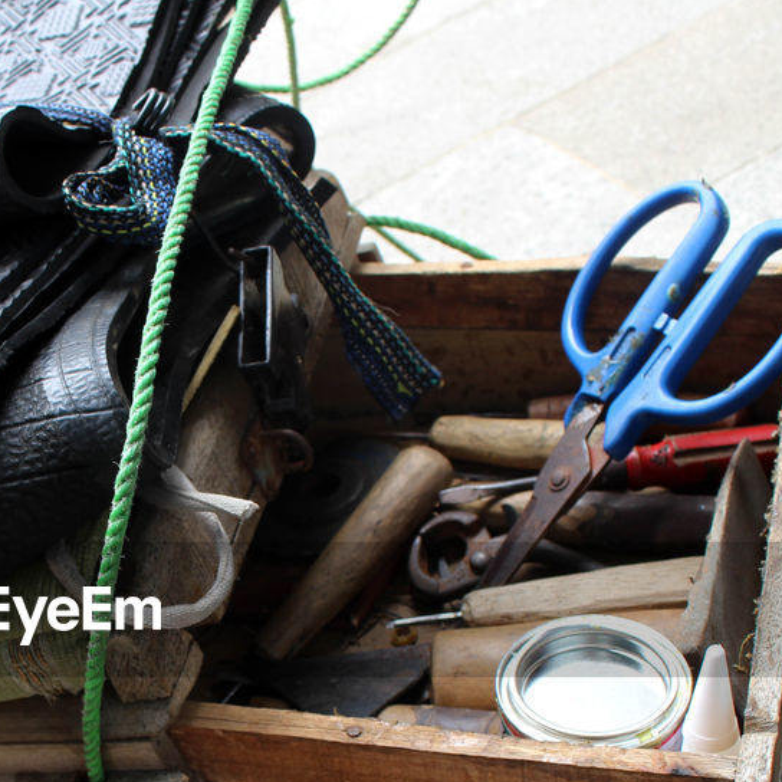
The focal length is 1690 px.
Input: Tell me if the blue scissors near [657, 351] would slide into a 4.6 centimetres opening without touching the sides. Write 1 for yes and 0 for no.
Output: 0
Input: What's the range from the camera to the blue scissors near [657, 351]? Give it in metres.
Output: 0.682 metres from the camera.
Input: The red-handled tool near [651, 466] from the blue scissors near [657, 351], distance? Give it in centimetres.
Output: They're about 5.4 centimetres apart.
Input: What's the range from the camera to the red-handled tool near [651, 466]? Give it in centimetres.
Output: It's roughly 71.3 centimetres from the lens.
